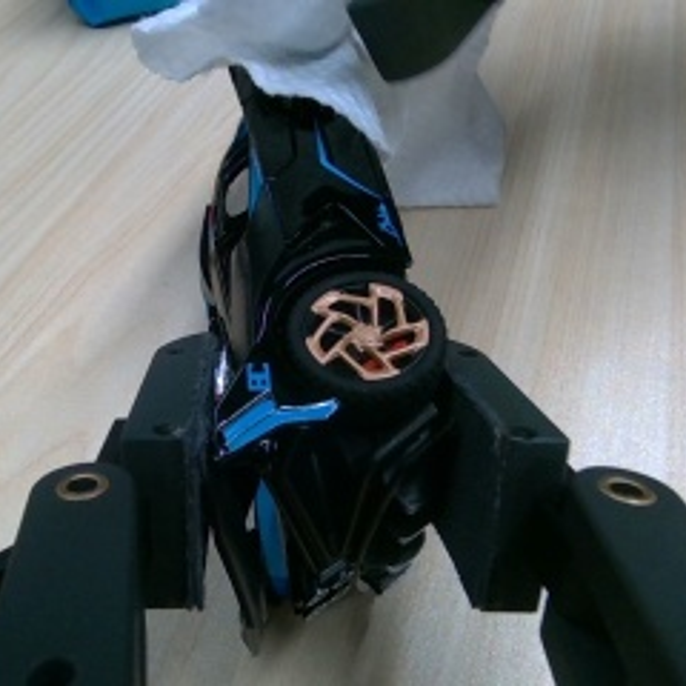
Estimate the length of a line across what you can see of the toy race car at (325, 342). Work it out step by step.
True size ~ 7.6 cm
Endpoints: (319, 107), (332, 599)
Size in the image = sqrt((332 - 319)**2 + (599 - 107)**2) = 492 px
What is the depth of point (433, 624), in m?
0.12
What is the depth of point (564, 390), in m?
0.15
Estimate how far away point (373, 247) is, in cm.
8.7
